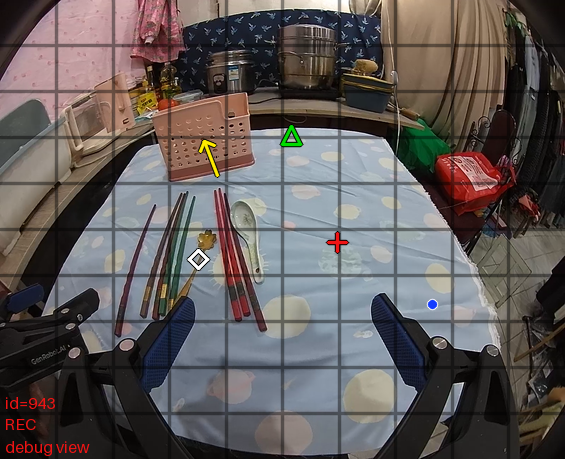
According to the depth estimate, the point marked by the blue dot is 20 cm from the camera.
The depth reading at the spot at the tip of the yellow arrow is 36 cm.
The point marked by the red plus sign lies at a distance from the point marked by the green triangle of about 39 cm.
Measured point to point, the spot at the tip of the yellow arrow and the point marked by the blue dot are 44 cm apart.
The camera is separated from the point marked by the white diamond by 26 cm.
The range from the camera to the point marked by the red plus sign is 27 cm.
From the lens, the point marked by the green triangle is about 54 cm away.
